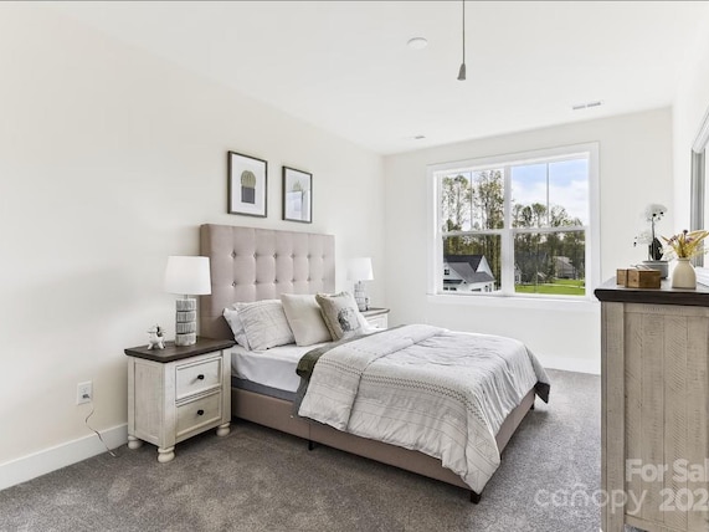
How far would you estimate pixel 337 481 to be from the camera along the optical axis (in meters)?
2.23

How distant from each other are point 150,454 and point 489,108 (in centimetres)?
392

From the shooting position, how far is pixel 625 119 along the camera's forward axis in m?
4.09

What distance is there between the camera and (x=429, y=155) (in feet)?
17.3

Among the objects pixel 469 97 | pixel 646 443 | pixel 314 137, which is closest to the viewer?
pixel 646 443

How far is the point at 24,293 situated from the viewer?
2.28m

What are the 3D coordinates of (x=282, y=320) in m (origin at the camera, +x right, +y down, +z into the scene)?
(-0.57, 0.43, 3.22)

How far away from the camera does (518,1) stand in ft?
7.46

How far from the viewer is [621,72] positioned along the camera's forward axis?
10.4ft

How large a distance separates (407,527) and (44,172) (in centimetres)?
271

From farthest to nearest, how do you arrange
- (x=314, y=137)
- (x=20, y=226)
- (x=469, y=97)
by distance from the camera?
1. (x=314, y=137)
2. (x=469, y=97)
3. (x=20, y=226)

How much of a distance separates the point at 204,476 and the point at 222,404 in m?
0.60

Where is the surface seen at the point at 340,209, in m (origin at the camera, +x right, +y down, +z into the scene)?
(-0.16, -0.66, 4.76)

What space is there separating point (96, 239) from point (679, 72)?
14.5ft

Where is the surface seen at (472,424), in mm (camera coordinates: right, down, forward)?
(579, 775, 1993)

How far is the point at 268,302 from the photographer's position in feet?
10.8

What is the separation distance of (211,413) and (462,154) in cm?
401

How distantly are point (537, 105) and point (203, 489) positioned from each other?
4.01 metres

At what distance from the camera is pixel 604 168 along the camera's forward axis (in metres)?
4.21

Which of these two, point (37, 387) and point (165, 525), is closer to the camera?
point (165, 525)

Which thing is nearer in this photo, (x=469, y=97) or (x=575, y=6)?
(x=575, y=6)

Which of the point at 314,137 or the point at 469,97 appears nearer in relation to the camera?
the point at 469,97

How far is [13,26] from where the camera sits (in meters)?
2.25
